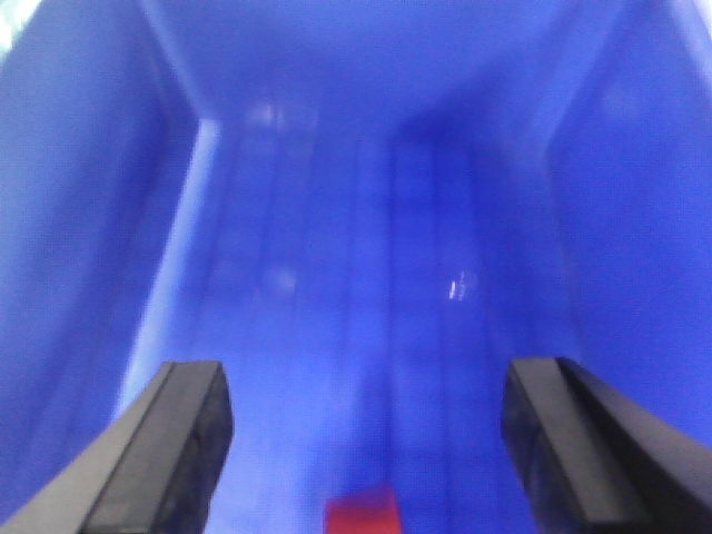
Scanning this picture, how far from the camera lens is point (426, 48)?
15.39 inches

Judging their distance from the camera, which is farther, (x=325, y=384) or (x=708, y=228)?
(x=325, y=384)

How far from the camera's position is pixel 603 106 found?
0.364 metres

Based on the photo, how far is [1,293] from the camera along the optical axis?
0.247 meters

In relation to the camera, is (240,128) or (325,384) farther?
(240,128)

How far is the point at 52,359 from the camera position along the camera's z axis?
0.953 ft

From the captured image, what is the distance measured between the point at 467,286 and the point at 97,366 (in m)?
0.242

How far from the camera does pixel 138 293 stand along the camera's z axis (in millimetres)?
361

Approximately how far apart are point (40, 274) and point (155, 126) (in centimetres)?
16.7

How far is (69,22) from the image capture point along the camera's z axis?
29.3 centimetres

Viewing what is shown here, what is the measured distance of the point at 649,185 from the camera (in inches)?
11.92

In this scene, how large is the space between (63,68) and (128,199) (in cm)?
10.4

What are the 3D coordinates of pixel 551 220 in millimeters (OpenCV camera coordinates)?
(148, -21, 418)

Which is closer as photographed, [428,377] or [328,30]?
[428,377]

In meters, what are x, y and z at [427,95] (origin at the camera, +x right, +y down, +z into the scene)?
(0.055, -0.117, 0.421)

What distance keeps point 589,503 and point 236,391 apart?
0.279m

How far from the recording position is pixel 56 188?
287mm

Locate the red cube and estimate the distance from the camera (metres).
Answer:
(364, 515), 0.277 metres
